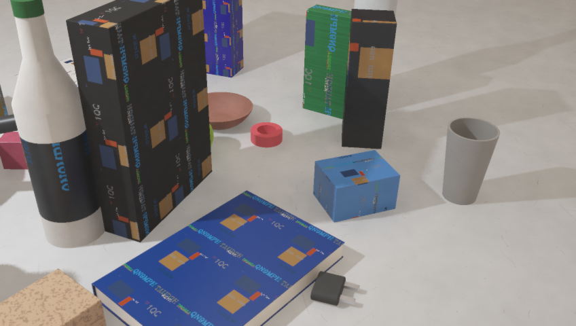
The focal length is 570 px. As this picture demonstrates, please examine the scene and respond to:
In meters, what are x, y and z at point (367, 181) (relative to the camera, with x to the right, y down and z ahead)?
(0.105, 0.025, 0.753)

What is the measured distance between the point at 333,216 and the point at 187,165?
0.701 feet

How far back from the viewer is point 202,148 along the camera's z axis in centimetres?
82.3

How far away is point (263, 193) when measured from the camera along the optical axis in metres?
0.824

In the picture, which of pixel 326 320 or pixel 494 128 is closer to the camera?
pixel 326 320

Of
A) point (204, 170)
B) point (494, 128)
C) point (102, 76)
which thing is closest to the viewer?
point (102, 76)

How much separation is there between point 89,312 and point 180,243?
0.479 ft

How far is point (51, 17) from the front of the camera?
4.848 ft

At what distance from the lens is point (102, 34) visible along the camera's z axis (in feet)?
1.918

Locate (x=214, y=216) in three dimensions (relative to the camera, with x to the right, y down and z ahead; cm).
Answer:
(-9.4, 6.8, 73.5)

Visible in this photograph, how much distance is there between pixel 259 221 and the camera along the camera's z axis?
28.65 inches

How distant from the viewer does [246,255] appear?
0.672m

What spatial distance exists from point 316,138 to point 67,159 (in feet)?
1.422

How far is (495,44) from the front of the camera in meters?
1.377

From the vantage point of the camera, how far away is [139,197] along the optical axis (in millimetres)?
699

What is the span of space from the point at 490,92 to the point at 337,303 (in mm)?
681

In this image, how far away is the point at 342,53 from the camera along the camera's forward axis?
965 millimetres

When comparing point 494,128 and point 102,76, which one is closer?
point 102,76

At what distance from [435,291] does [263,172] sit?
0.322 meters

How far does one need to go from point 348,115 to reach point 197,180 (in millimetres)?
262

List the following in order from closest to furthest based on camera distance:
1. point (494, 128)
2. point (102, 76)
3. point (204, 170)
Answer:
point (102, 76)
point (494, 128)
point (204, 170)

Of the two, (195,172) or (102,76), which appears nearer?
(102,76)

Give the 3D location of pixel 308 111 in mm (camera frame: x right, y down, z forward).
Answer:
(37, -94, 1049)
